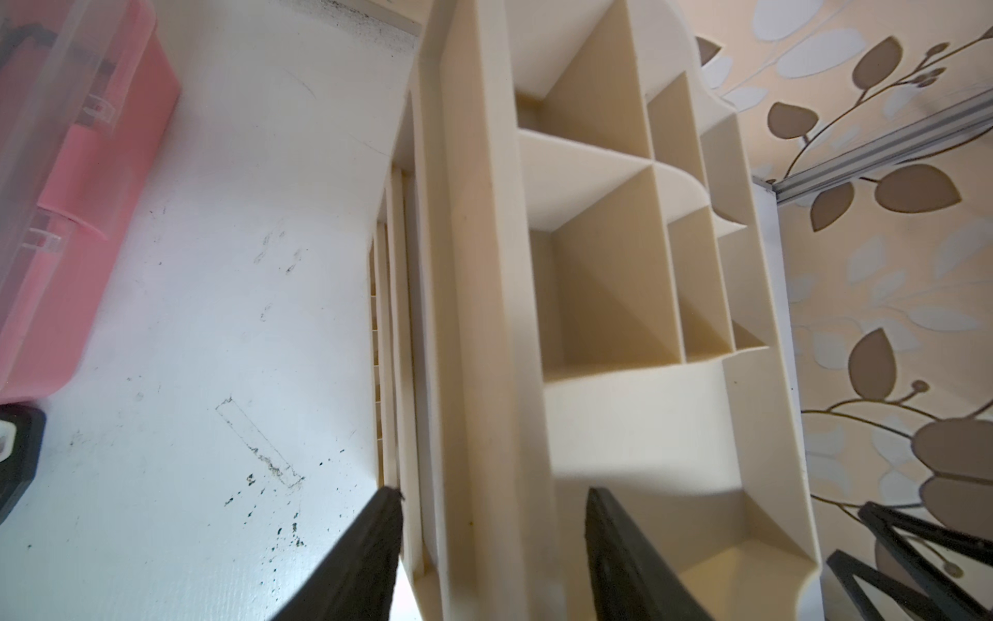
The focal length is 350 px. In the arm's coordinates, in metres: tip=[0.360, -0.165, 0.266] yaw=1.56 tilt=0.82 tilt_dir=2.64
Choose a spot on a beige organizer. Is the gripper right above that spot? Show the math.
Beige organizer: at (525, 255)
Going straight down, the gripper lands at: (494, 505)
Error right in the image ≈ -0.006 m (measured in the arm's xy plane; from this camera angle, the point appears right of the landing spot)
Error up in the image ≈ 0.058 m
Image right, in the arm's axes = (cos(yaw), sin(yaw)) = (cos(1.56), sin(1.56)) = (0.011, 1.000)
Image up, in the arm's axes = (-sin(yaw), cos(yaw)) = (-1.000, 0.011)
Move = error right · image right + error up · image up = -0.006 · (0.011, 1.000) + 0.058 · (-1.000, 0.011) = (-0.058, -0.005) m
Target = tip + move = (0.360, -0.165) + (-0.058, -0.005) = (0.302, -0.170) m
Length of the move = √((-0.058)² + (-0.005)²) = 0.058 m
Lined up (within 0.02 m)? 0.058 ≥ 0.02, so no
